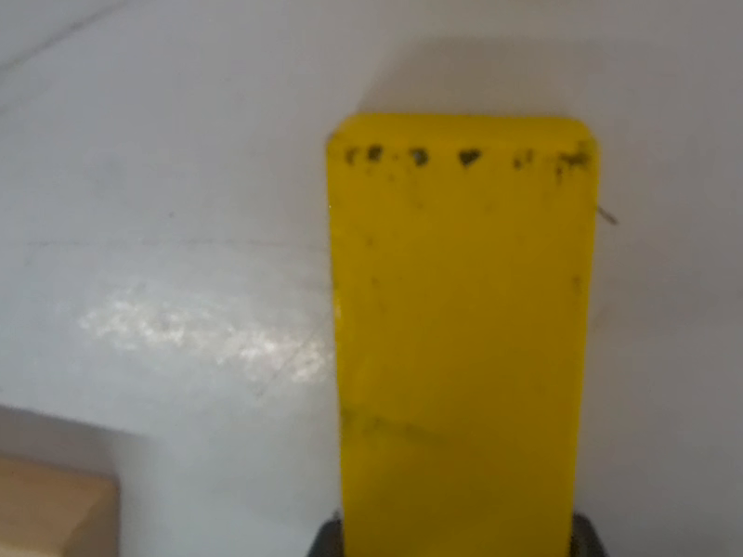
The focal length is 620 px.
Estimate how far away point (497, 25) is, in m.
0.074
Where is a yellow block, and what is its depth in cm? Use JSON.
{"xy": [465, 200], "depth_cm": 6.5}
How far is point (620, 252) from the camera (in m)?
0.081
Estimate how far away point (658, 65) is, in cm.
7.4
